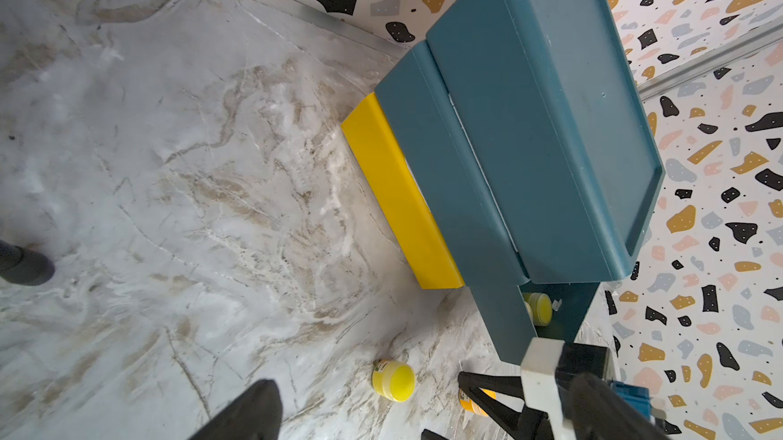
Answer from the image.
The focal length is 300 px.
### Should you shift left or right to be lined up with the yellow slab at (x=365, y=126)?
left

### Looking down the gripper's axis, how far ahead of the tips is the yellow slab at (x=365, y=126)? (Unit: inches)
9.5 in

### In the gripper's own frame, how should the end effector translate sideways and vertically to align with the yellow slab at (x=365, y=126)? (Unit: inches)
left 2.3 in / up 1.3 in

